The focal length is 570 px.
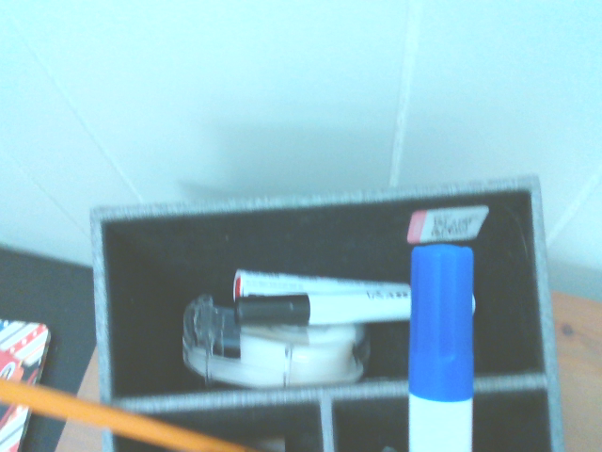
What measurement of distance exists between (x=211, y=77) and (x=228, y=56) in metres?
0.016

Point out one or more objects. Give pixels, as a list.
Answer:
- holder (321,211)
- black cap (274,310)

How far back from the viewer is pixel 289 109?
0.842 feet

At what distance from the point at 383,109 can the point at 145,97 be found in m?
0.108

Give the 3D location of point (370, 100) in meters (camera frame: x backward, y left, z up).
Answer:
(-0.243, -0.029, 0.051)

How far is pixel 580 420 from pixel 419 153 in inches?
6.64

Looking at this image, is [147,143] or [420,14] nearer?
[420,14]

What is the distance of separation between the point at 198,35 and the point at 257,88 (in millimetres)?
35

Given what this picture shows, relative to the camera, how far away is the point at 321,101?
0.249 m

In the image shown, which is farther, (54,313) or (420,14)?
(54,313)

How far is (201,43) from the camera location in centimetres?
22.6

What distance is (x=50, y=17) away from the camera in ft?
0.731

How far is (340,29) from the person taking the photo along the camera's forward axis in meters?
0.209

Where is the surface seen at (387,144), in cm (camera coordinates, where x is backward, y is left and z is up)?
(-27.1, -4.0, 3.6)

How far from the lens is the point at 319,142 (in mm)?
277

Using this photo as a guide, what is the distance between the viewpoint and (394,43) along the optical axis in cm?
21.1

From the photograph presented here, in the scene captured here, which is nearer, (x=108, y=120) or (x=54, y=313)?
(x=108, y=120)

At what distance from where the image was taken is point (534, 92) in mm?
225
